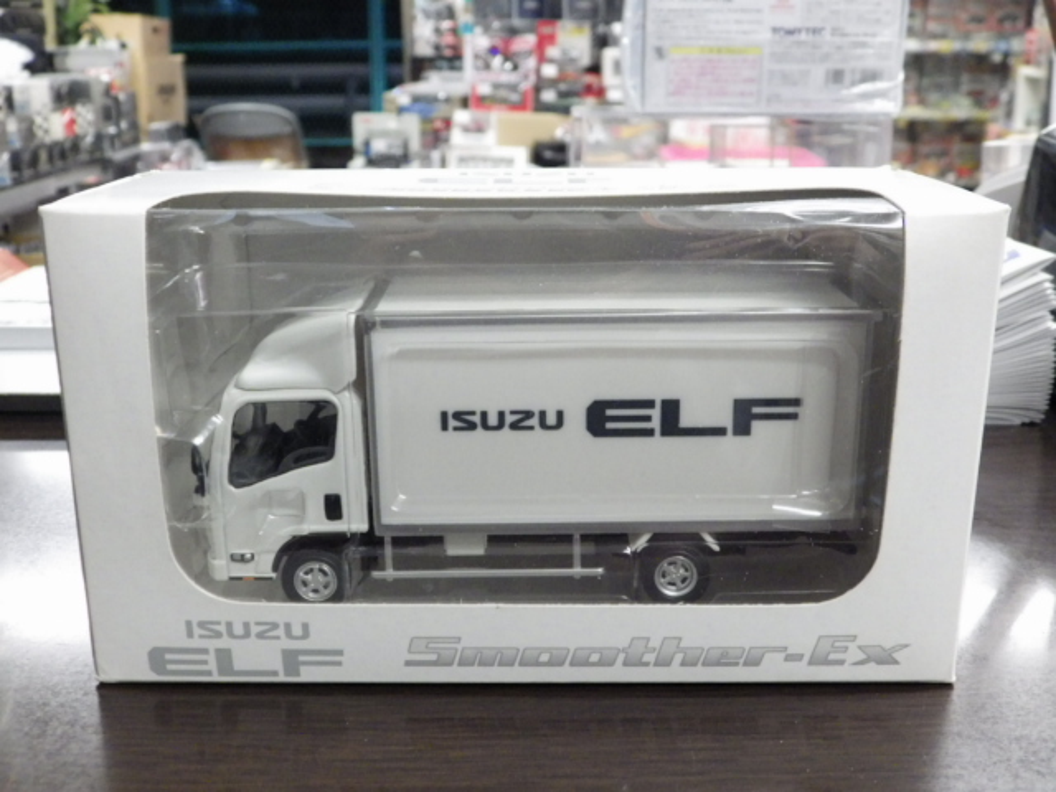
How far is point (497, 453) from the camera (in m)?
0.292
